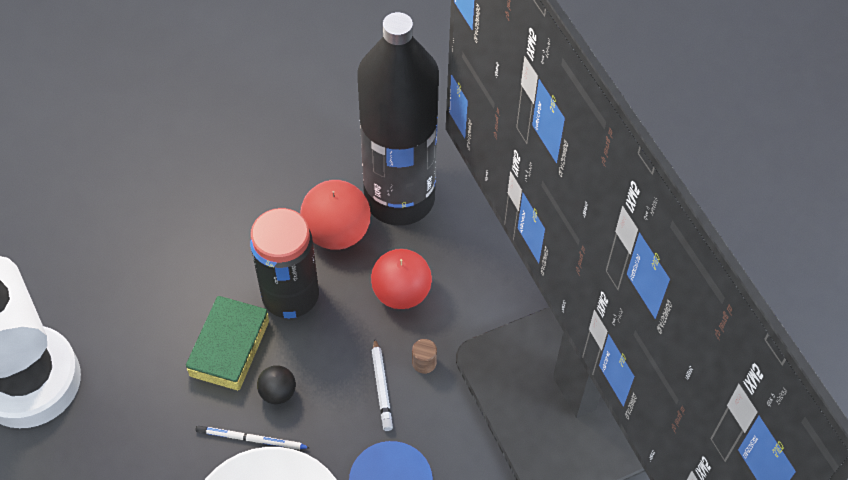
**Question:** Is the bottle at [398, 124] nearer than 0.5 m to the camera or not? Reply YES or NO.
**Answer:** NO.

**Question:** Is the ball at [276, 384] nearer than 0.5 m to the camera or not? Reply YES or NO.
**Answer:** NO.

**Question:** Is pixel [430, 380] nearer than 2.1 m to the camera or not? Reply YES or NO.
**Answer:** YES.

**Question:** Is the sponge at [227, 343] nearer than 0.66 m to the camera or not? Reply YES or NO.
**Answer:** NO.

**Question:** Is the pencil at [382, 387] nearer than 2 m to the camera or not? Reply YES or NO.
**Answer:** YES.

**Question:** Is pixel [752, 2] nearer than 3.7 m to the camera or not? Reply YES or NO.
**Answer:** YES.

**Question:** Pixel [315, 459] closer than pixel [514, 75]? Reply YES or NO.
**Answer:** NO.

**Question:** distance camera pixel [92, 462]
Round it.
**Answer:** About 1.3 m.

